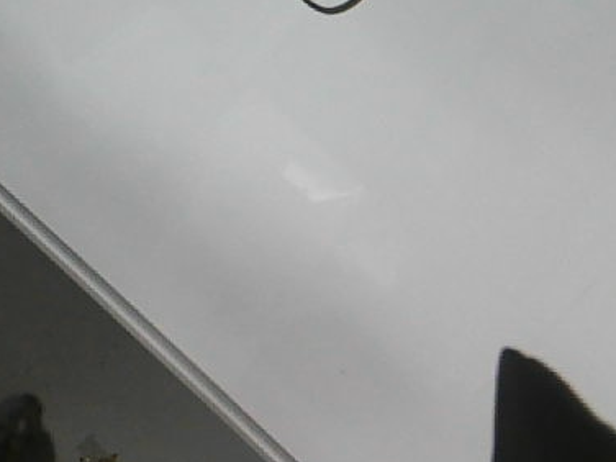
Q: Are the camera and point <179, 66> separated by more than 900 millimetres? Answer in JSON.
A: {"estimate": false}
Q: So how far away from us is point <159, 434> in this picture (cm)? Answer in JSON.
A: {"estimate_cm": 114.3}
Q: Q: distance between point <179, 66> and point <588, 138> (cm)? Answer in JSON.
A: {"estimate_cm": 18.8}
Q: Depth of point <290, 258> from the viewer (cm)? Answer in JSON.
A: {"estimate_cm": 41.1}
